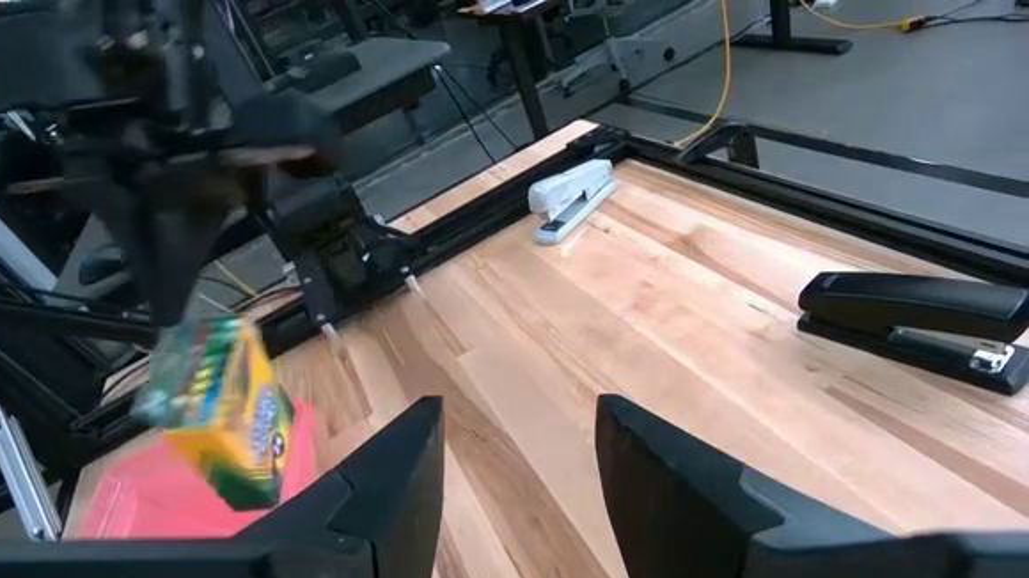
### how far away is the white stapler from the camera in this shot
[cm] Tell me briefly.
62.7 cm from the camera.

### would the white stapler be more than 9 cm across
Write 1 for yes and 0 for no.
0

